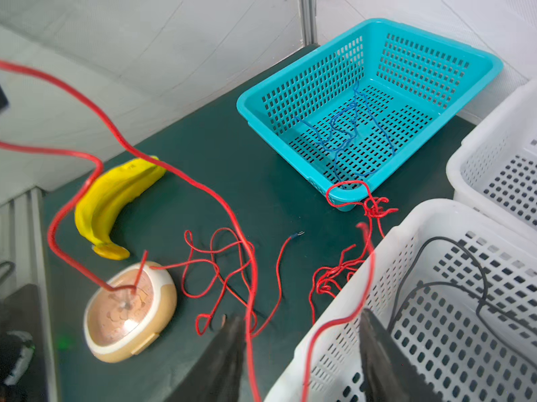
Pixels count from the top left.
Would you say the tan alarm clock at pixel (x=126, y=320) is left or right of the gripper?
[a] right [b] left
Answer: b
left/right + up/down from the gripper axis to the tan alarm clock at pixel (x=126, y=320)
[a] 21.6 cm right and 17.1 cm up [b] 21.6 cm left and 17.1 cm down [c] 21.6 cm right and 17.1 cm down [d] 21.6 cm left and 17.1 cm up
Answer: b
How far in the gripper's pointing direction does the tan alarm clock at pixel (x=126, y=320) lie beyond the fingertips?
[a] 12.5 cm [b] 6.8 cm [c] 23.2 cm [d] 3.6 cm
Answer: a
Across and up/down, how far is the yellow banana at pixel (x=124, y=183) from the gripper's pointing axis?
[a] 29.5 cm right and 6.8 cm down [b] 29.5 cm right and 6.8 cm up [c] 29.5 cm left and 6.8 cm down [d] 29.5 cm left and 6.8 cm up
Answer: c
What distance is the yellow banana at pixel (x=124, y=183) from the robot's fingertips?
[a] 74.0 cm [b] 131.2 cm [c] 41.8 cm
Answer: c
